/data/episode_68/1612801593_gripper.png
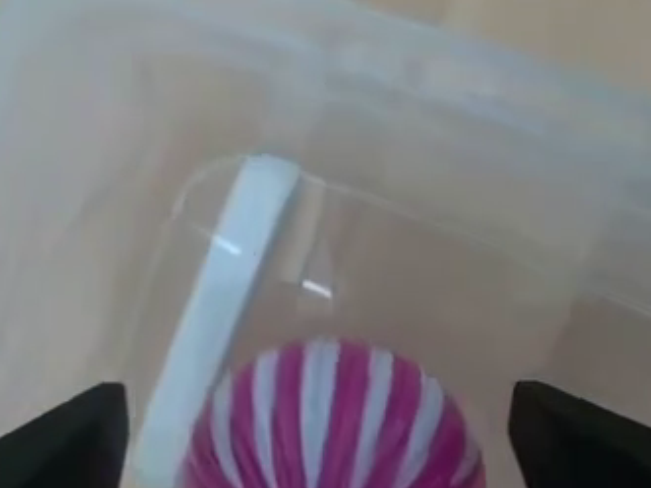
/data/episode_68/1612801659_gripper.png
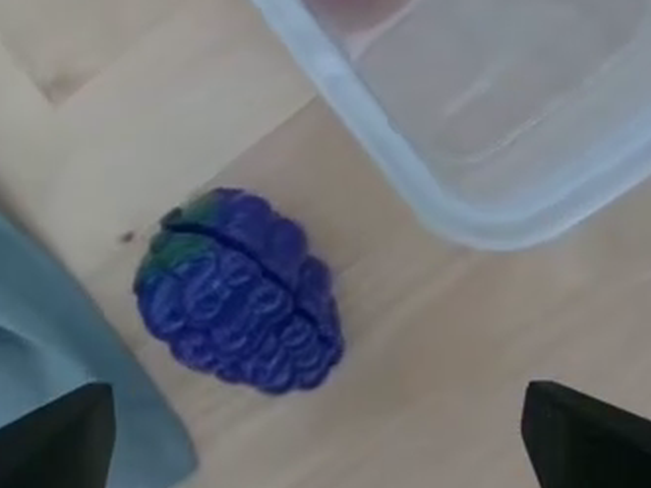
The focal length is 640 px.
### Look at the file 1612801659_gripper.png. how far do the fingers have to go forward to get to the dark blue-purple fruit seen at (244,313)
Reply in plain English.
The approach depth from the fingertips to the dark blue-purple fruit seen at (244,313) is about 5.0 cm.

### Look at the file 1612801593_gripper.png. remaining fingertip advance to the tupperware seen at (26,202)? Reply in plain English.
Along the tool axis, the tupperware seen at (26,202) sits beyond the tool tip by 5.2 cm.

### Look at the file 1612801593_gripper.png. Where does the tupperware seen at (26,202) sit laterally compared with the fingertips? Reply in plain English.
The side offset from the fingertips to the tupperware seen at (26,202) works out to 6.7 cm to the left.

